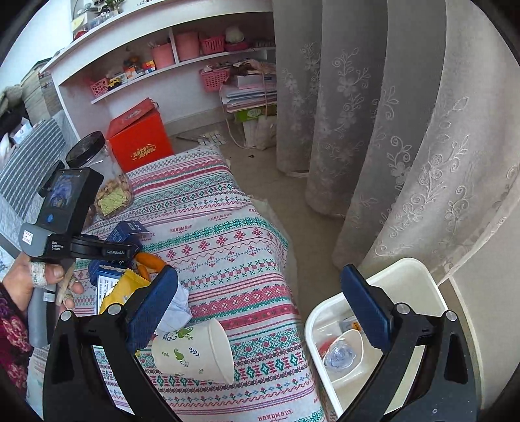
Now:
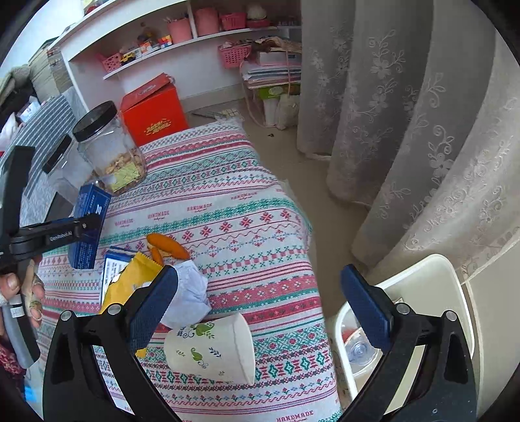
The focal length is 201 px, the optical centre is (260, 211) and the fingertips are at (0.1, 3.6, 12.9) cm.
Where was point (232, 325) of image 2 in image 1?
[208, 328]
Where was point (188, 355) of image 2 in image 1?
[171, 355]
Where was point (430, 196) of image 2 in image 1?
[394, 203]
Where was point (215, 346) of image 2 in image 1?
[194, 346]
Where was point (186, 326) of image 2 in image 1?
[170, 332]
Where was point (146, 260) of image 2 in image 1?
[135, 276]
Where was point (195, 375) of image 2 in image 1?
[180, 375]
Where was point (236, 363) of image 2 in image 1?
[212, 361]
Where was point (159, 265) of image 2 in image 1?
[146, 280]
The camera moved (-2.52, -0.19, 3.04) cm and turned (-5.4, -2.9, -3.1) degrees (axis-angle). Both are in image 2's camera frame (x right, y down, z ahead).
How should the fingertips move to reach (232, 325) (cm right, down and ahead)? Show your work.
Match in image 1: (208, 328)
Lens distortion: too large to triangulate
Depth by eye ≈ 15.5 cm
Right of the camera ≈ -2.5 cm
Down from the camera ≈ 10.0 cm
From the fingertips = (right, down, depth) - fingertips = (-2.5, 10.0, 15.5) - (0.1, 3.6, 12.9) = (-2.6, 6.4, 2.6) cm
Between the fingers? no
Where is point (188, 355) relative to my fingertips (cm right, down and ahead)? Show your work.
Match in image 1: (171, 355)
Lens distortion: too large to triangulate
Depth by eye ≈ 13.9 cm
Right of the camera ≈ -6.6 cm
Down from the camera ≈ 13.1 cm
From the fingertips = (right, down, depth) - fingertips = (-6.6, 13.1, 13.9) - (0.1, 3.6, 12.9) = (-6.7, 9.5, 1.0) cm
Between the fingers? no
